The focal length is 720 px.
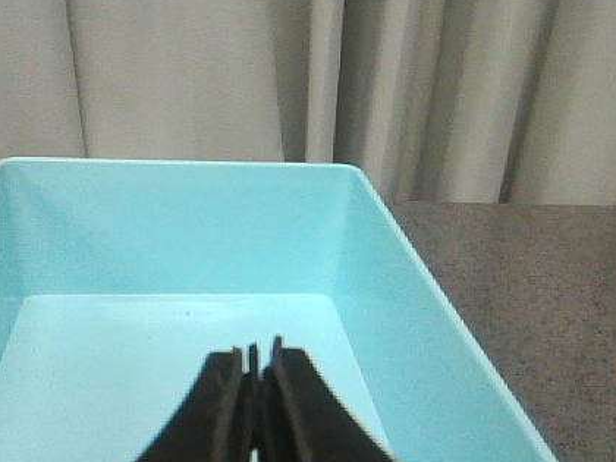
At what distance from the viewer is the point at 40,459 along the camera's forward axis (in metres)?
0.360

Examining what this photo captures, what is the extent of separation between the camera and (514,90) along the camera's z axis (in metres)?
0.693

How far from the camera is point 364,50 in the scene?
0.678 m

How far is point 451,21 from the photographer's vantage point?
687 millimetres

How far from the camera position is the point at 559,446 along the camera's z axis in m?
0.415

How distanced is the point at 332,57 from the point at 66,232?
30.0 centimetres

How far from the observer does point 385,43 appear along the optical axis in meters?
0.663

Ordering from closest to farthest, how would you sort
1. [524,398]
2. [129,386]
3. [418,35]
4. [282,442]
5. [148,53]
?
[282,442] → [129,386] → [524,398] → [148,53] → [418,35]

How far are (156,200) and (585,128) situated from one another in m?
0.447

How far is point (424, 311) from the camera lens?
1.172ft

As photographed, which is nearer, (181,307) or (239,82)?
(181,307)

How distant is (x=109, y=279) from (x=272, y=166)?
14.1cm

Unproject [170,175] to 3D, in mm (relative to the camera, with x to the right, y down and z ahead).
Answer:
(-91, -37, 473)

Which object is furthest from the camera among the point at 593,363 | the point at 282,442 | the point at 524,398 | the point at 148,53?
the point at 148,53

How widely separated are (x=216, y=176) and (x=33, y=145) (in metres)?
0.243

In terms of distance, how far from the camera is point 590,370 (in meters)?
0.487

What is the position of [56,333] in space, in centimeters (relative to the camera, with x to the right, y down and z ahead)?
(-16.3, 6.7, 45.8)

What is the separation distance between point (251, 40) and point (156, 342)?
296 mm

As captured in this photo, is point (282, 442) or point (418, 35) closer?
point (282, 442)

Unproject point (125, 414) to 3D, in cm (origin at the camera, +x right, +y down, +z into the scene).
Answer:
(-10.2, 10.3, 39.7)

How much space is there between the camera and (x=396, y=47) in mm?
662

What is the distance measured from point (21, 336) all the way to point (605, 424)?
0.360 metres
